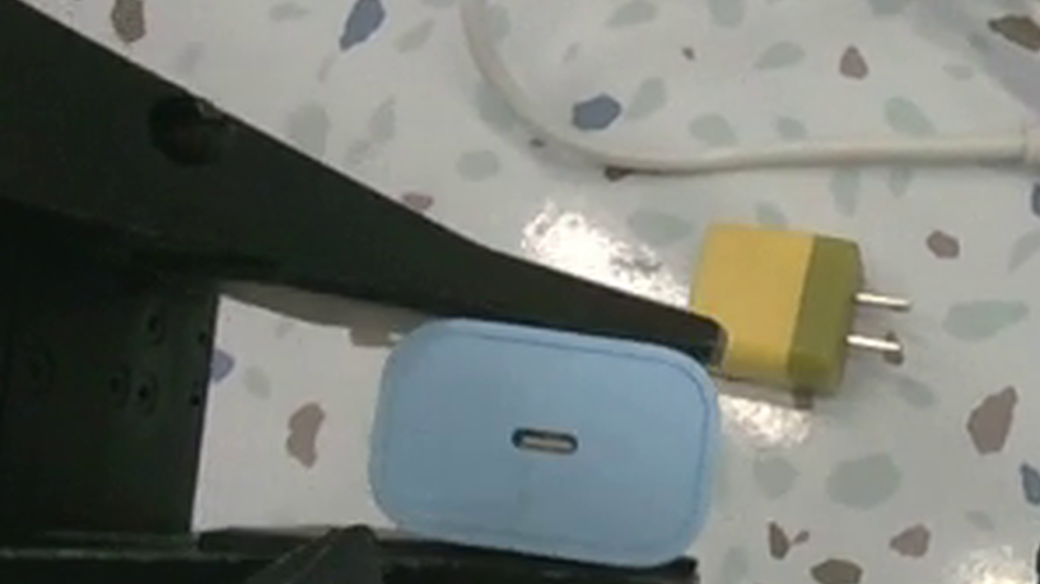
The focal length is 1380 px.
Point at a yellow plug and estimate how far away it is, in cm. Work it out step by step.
Pixel: (779, 288)
Endpoints: (785, 385), (808, 233)
Apparent size = √((808 − 785)² + (385 − 233)²) = 154 px
True size ≈ 4.3 cm
Depth = focal length × true size ÷ apparent size = 1380 × 4.3 ÷ 154 = 38.5 cm
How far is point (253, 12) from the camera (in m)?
0.461
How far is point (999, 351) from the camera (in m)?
0.399
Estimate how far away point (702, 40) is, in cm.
43.6
